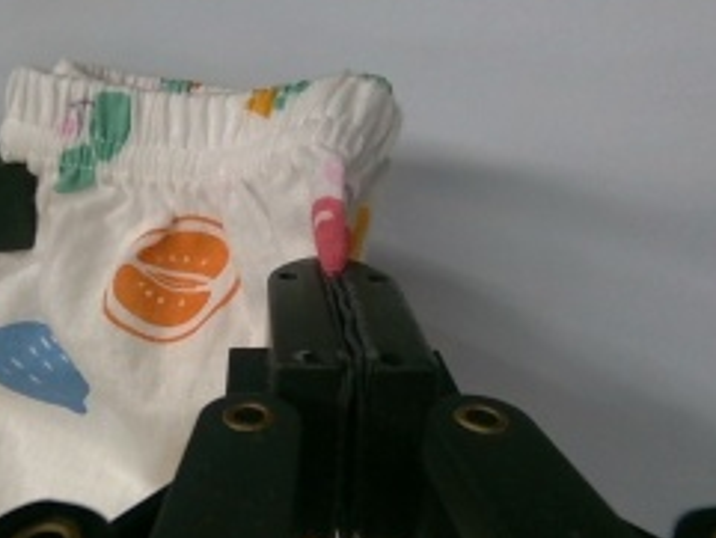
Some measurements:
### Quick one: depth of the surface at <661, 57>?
The surface at <661, 57> sits about 6.9 inches away.

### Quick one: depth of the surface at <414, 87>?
The surface at <414, 87> sits about 7.9 inches away.

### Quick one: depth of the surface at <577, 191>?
The surface at <577, 191> sits about 6.4 inches away.

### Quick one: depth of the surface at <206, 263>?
The surface at <206, 263> sits about 5.0 inches away.

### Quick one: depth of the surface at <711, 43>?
The surface at <711, 43> sits about 6.8 inches away.

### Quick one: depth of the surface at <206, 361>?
The surface at <206, 361> sits about 4.8 inches away.

